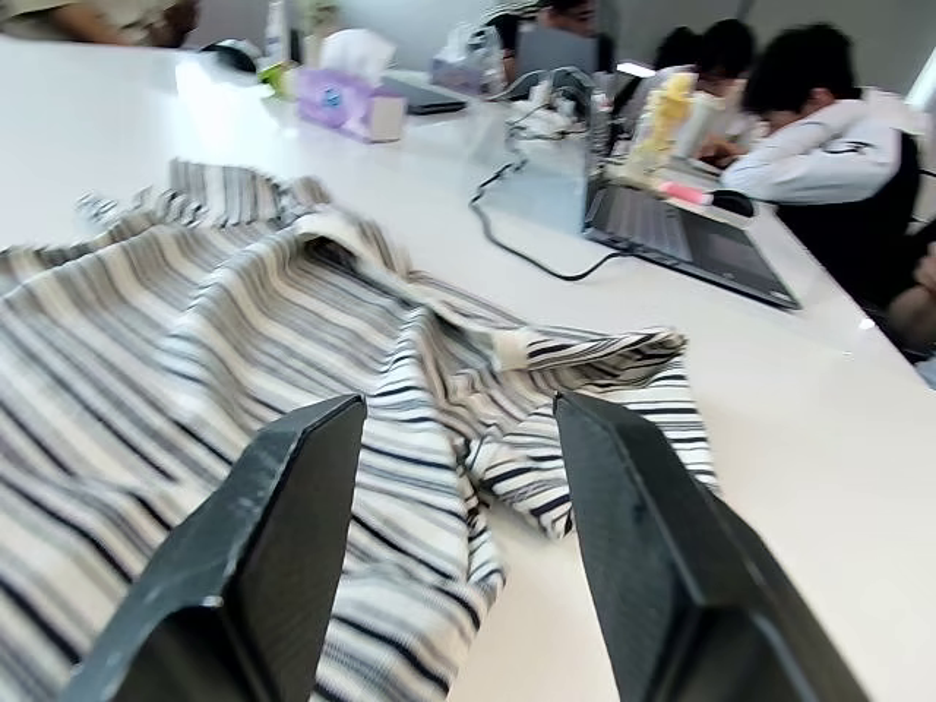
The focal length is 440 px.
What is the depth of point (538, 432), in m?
0.236
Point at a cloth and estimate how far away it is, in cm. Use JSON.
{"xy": [242, 300], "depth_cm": 24.6}
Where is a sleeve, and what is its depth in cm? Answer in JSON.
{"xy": [824, 160], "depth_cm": 99.9}
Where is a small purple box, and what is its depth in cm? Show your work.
Pixel: (340, 101)
Edge pixels: (295, 85), (402, 124)
Size in the image = √((402 - 295)² + (124 - 85)²) = 114 px
Actual size ≈ 15.8 cm
Distance from the camera = focal length · actual size / size in the image = 440 · 15.8 / 114 = 61.0 cm
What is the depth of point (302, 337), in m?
0.250
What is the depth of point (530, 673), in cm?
14.5
